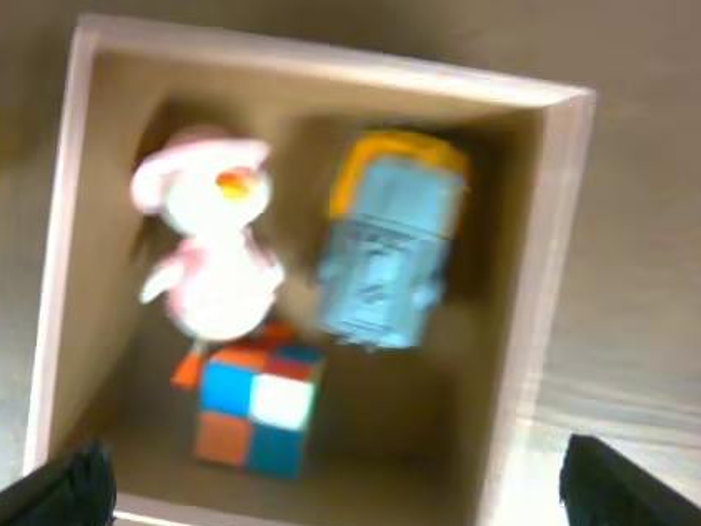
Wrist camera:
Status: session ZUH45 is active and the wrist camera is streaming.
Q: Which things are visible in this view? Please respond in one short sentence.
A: An open box, a pink and white figurine, a multicoloured cube, a blue and yellow toy and dark gripper tips are visible.
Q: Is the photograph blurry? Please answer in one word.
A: Yes
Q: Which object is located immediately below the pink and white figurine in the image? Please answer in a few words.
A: The multicoloured cube
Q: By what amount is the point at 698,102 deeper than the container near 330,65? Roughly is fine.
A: ~10 centimeters
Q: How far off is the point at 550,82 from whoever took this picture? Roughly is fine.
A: ~30 centimeters
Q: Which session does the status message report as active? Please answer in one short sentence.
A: The active session is ZUH45.
